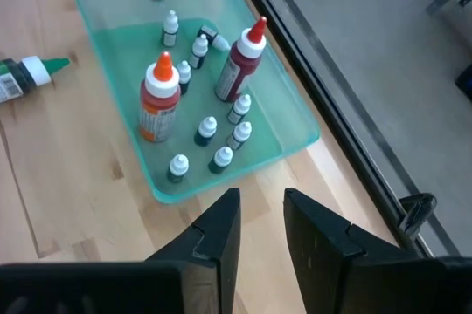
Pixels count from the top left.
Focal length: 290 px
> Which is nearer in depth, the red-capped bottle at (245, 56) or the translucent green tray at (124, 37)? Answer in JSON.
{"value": "red-capped bottle"}
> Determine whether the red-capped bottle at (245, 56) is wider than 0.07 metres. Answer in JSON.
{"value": false}
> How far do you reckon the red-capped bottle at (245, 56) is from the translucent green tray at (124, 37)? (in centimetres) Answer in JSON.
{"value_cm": 16.6}
